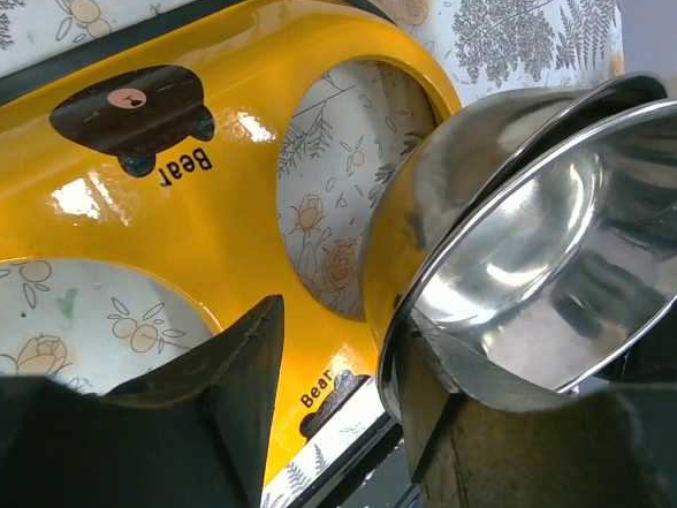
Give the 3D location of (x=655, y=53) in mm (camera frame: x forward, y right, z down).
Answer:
(522, 376, -238)

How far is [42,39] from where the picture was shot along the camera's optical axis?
0.536 feet

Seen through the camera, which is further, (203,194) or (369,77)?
(369,77)

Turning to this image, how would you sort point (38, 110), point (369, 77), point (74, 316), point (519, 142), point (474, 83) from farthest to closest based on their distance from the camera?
point (474, 83) > point (369, 77) > point (74, 316) > point (38, 110) > point (519, 142)

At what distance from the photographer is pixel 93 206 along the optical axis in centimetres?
14.1

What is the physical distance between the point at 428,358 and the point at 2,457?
74 mm

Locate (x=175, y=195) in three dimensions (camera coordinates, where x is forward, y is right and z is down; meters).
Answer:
(0.156, -0.057, -0.021)

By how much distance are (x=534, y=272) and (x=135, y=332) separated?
18.0 cm

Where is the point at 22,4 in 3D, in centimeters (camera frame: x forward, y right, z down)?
(15.8, -11.3, -8.9)

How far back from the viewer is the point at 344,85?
25.3 cm

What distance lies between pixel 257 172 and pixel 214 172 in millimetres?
18

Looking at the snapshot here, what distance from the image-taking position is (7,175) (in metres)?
0.130

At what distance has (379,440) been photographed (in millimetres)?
311

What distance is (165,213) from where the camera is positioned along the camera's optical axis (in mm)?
155

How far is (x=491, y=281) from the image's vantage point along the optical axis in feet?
0.656

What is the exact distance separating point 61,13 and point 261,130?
8.6 centimetres

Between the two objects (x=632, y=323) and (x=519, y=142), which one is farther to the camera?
(x=632, y=323)

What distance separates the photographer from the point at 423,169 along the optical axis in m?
0.133

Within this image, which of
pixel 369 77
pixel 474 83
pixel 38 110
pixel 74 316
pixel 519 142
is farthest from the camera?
pixel 474 83

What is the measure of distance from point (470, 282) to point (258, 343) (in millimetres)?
123

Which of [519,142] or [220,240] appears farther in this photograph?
[220,240]

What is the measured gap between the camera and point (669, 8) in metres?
0.493

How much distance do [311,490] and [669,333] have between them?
0.930 feet
